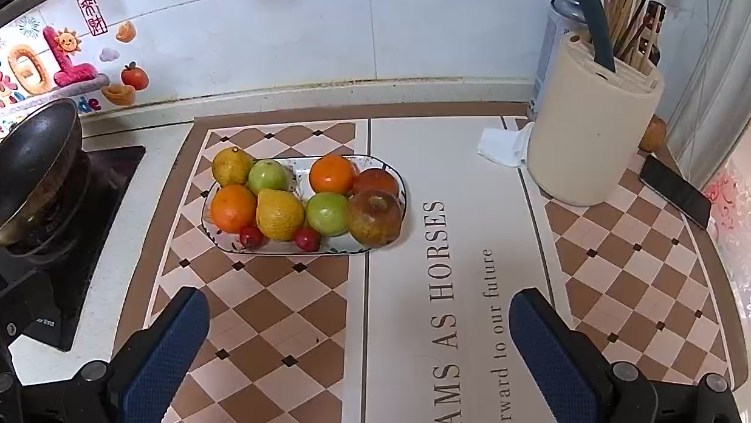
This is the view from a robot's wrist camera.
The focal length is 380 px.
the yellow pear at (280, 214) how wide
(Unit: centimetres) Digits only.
6.0

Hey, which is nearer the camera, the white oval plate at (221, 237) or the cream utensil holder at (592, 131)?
cream utensil holder

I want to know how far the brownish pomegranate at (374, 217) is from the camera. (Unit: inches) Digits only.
15.5

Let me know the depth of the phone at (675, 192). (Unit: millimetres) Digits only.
453

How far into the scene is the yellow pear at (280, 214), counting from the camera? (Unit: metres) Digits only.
0.434

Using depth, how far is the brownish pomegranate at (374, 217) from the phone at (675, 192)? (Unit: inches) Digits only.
20.0

